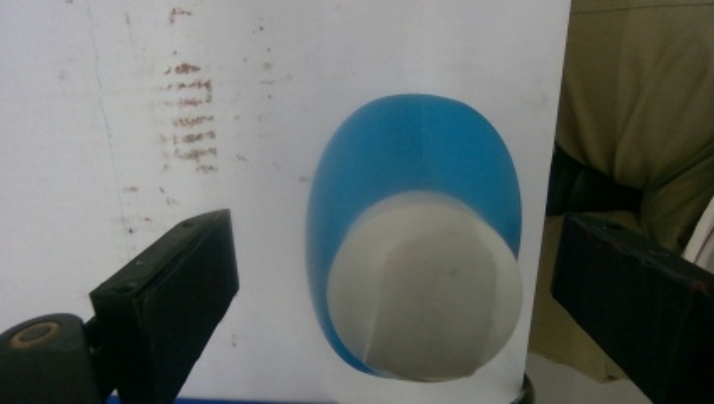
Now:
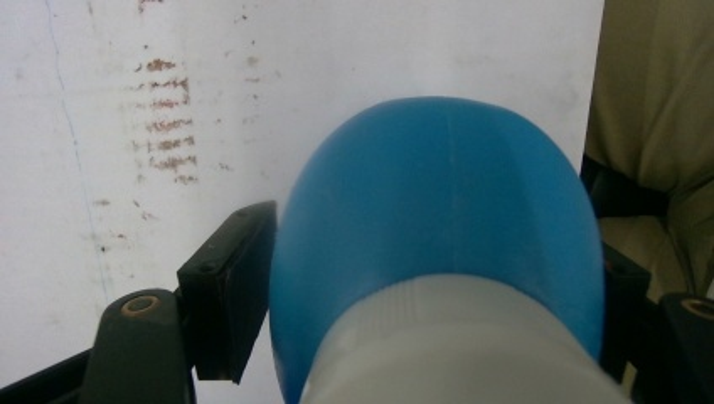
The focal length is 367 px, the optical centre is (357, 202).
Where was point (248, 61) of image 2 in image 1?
[263, 66]
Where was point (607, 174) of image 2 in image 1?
[587, 172]
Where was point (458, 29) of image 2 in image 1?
[445, 40]
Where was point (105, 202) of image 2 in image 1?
[133, 189]
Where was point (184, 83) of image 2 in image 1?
[207, 84]
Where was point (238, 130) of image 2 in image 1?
[253, 126]
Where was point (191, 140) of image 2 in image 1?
[212, 134]
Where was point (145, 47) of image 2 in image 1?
[174, 53]
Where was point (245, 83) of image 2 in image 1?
[260, 85]
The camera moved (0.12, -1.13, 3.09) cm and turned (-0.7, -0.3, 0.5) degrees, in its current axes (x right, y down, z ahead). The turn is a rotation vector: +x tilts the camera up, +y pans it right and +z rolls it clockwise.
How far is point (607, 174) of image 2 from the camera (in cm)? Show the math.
Same point in image 1: (587, 172)
Lens distortion: small
Corrected for the turn = (587, 172) rotated by (0.7, 0.3, -0.5) degrees = (590, 165)
Shift in x = 590 − 607 = -17 px
Pixels from centre = 590 − 357 = 233 px
Depth = (focal length × move right − pixels from centre × move ahead) ÷ shift = (367 × 0.12 − 233 × 3.09) ÷ (-17) = (44.04 − 719.97) ÷ (-17) = -675.93 ÷ (-17) = 39.8 cm
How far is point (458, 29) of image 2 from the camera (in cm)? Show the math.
Same point in image 1: (445, 40)
Lens distortion: small
Corrected for the turn = (445, 40) rotated by (0.7, 0.3, -0.5) degrees = (446, 34)
Shift in x = 446 − 458 = -12 px
Pixels from centre = 446 − 357 = 89 px
Depth = (focal length × move right − pixels from centre × move ahead) ÷ shift = (367 × 0.12 − 89 × 3.09) ÷ (-12) = (44.04 − 275.01) ÷ (-12) = -230.97 ÷ (-12) = 19.2 cm
